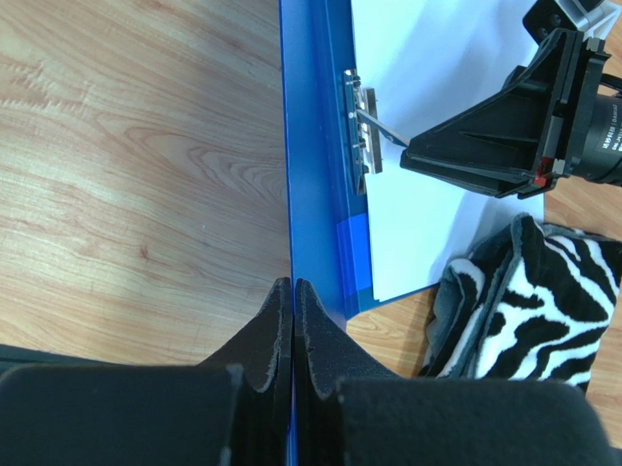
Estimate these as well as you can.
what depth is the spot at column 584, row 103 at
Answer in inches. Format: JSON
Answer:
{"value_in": 10.5}
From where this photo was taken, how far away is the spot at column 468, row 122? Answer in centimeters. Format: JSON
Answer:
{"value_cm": 28.6}
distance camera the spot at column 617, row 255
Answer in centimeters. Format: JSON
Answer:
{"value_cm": 48.0}
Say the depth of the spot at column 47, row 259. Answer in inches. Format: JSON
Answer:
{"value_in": 10.8}
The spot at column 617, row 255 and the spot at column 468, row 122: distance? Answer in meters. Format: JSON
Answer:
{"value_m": 0.323}
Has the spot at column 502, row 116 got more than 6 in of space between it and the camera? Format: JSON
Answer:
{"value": true}
